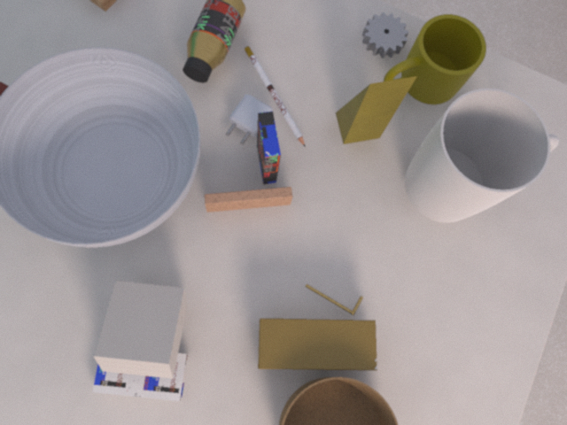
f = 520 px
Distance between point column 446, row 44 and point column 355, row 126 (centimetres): 16.6
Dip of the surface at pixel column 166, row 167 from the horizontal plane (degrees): 37
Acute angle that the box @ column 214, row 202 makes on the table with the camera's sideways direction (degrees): 6
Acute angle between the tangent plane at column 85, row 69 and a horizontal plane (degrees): 72
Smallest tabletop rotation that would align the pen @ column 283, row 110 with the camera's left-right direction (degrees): 61
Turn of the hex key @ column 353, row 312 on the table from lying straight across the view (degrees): 30
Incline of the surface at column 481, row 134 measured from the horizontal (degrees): 87
